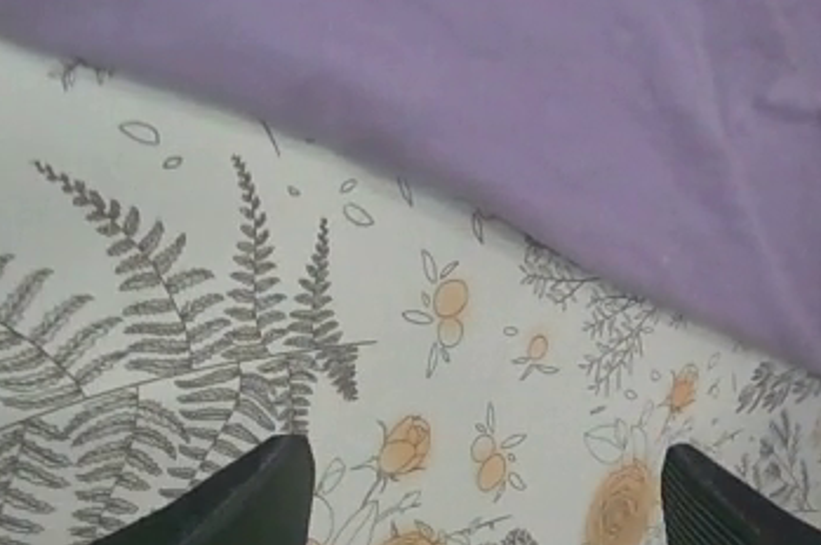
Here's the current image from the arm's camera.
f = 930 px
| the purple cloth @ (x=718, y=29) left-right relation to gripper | Right. |
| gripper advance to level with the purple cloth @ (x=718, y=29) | 0.216 meters. |
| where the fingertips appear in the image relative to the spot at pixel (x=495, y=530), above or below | Above. |
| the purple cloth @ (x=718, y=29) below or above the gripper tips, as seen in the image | Above. |
